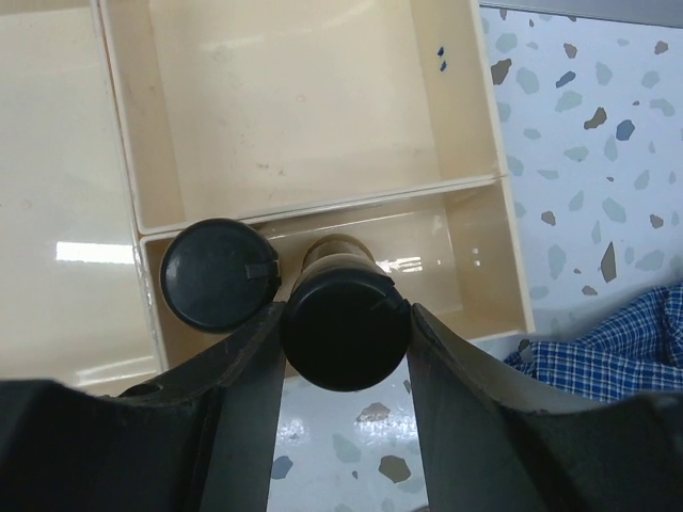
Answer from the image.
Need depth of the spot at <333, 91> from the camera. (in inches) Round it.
10 in

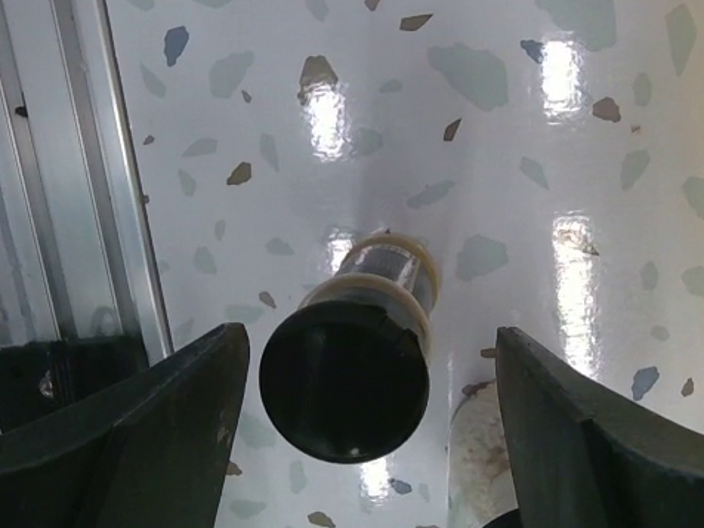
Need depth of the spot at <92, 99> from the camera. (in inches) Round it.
9 in

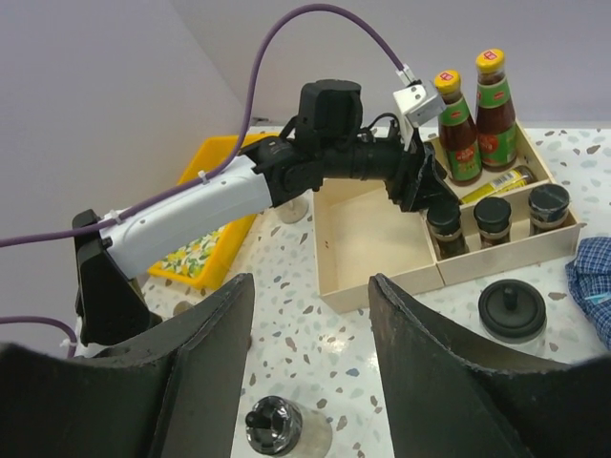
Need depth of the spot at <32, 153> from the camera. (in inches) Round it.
26 in

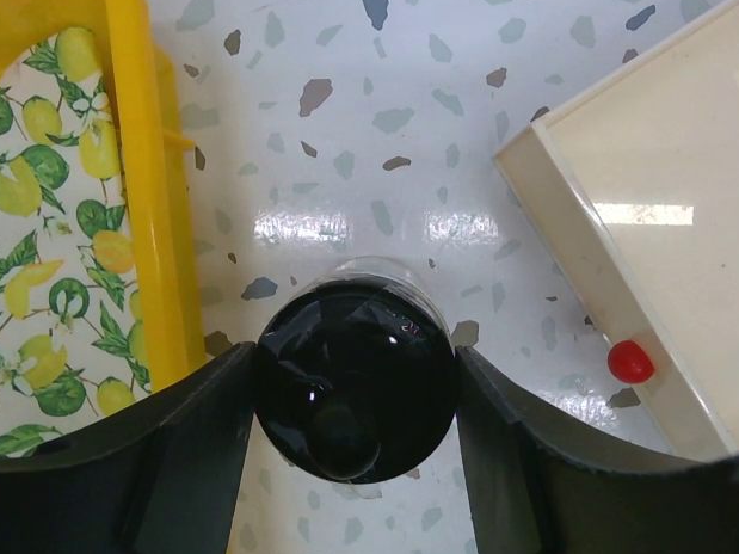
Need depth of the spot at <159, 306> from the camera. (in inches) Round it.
7 in

